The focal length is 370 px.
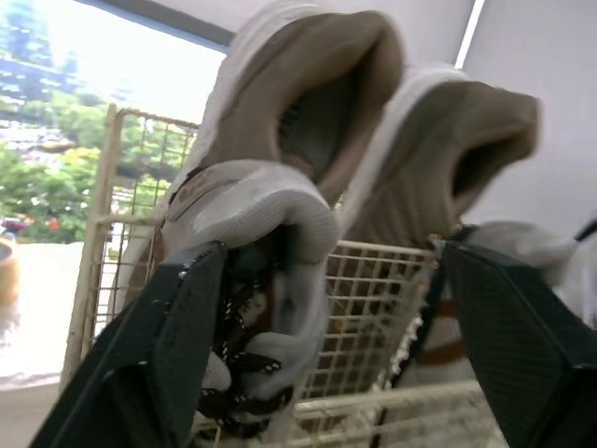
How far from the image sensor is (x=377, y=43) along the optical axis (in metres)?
0.156

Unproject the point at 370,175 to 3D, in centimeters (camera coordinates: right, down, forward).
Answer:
(4.0, -2.7, 21.4)

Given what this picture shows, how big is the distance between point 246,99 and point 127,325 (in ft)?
0.366

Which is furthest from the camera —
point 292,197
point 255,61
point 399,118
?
point 399,118

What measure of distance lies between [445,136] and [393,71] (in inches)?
2.17

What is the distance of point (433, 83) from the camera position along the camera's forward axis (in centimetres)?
21.3

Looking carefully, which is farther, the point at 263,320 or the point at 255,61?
the point at 255,61

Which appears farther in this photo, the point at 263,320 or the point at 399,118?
the point at 399,118

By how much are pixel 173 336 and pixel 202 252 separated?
0.025 m

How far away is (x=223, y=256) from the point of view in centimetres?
10.0

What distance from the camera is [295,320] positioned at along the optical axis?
0.356 ft

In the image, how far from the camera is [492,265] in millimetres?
81

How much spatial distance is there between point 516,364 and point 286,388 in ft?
0.215

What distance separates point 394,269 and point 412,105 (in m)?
0.094

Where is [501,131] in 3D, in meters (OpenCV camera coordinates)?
(0.107, -0.049, 0.196)

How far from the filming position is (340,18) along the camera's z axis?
151mm

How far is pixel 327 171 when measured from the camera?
0.174 m

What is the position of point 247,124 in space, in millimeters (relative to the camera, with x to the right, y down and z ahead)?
(-22, -41, 152)

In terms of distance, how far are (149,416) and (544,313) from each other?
0.073 meters

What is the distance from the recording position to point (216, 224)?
9.6cm

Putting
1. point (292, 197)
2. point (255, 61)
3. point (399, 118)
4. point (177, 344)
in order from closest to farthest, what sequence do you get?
point (177, 344), point (292, 197), point (255, 61), point (399, 118)

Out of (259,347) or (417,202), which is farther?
(417,202)

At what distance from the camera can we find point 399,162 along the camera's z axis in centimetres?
20.5
